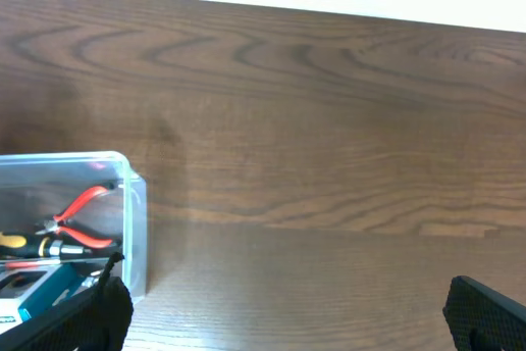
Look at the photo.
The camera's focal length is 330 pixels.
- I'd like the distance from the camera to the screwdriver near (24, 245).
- approximately 39.8 cm
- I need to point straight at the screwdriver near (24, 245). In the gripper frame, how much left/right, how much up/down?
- 31.9 cm left; 16.4 cm down
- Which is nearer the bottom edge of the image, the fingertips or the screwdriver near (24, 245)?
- the fingertips
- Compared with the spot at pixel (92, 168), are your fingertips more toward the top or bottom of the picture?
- bottom
